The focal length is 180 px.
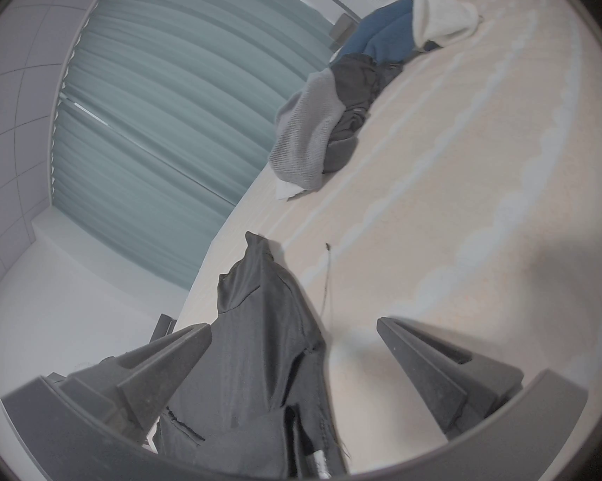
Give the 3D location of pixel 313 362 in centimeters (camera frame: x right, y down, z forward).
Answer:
(0.9, 8.4, 11.2)

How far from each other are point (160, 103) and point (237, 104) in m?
0.654

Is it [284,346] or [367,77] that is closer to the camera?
[284,346]

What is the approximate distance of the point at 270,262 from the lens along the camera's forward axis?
21.3cm

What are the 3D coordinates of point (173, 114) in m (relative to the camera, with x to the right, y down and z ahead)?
(-0.990, -0.992, 1.040)

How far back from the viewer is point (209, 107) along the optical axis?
1.071 meters

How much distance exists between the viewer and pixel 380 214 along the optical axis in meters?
0.137

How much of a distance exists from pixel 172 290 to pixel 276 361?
271.1 cm

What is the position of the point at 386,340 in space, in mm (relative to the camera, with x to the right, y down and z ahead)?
(45, 52, 83)

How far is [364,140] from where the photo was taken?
215 millimetres

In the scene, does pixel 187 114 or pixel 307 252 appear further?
pixel 187 114

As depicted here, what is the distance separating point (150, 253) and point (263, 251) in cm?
242.5

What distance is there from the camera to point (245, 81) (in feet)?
3.286

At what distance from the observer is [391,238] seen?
119 mm

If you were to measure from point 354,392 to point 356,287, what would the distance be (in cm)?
6.7

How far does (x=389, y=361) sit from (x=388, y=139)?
20.3 centimetres

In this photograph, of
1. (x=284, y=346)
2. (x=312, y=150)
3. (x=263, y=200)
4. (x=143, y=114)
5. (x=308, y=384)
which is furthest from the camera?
(x=143, y=114)

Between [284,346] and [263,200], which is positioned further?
[263,200]

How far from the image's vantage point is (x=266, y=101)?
1.113 metres

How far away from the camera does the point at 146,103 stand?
0.924 meters

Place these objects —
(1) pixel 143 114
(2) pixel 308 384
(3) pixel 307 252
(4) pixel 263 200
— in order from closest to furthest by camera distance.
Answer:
1. (2) pixel 308 384
2. (3) pixel 307 252
3. (4) pixel 263 200
4. (1) pixel 143 114

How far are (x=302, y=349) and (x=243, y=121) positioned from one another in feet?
4.941

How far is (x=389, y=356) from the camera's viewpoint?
82 millimetres
